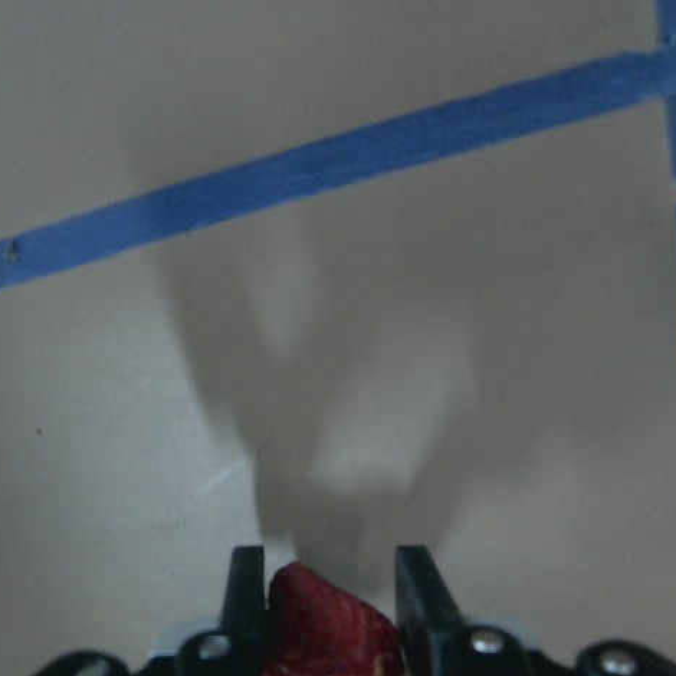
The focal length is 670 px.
viewer distance to the strawberry ... 0.141 meters.
shift to point the fingers at the strawberry ... Left: 0.001 meters and down: 0.002 meters.
